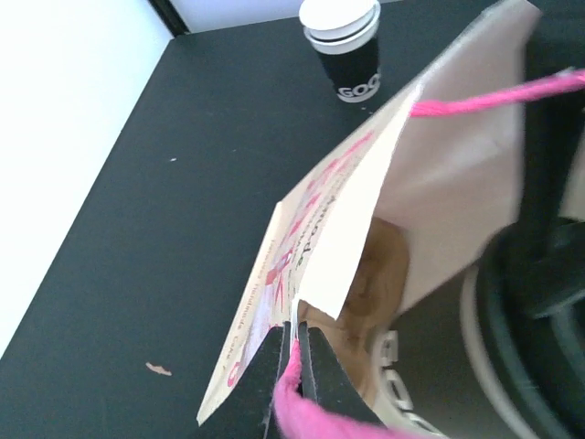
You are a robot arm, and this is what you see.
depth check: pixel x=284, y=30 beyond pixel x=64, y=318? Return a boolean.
True
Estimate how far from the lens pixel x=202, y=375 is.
39.9 centimetres
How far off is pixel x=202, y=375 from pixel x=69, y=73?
53.7 centimetres
